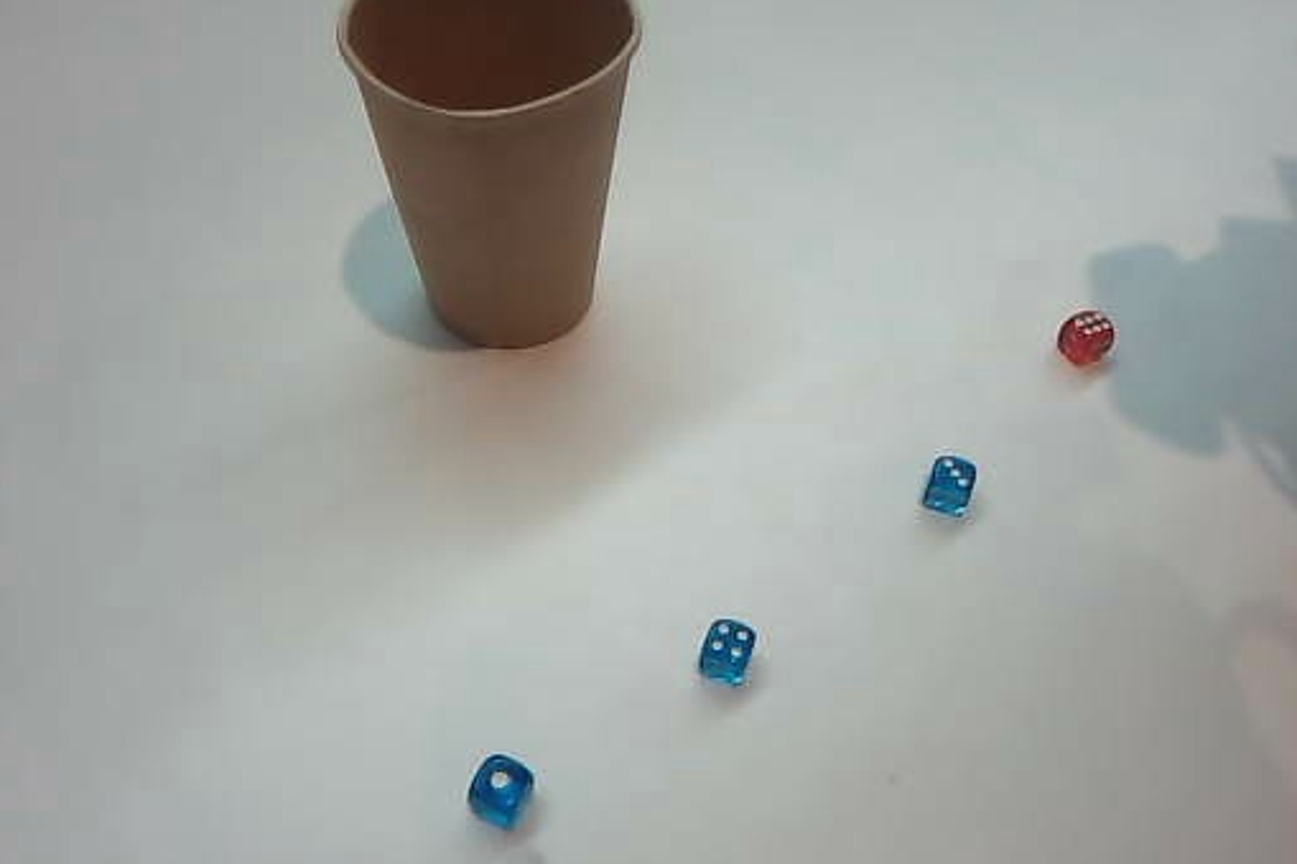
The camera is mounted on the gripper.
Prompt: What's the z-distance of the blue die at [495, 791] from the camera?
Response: Around 0.256 m.

